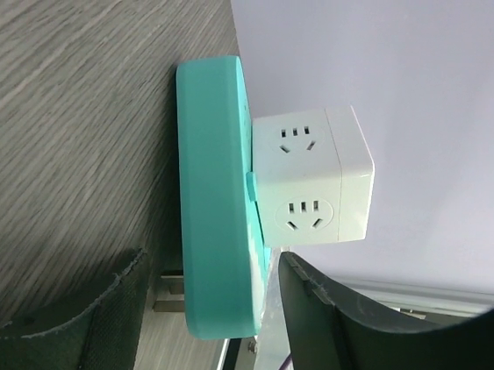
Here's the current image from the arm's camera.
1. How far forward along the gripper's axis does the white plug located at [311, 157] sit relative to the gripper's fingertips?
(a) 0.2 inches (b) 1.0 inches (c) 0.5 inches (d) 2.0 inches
(d)
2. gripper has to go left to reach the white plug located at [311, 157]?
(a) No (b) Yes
(a)
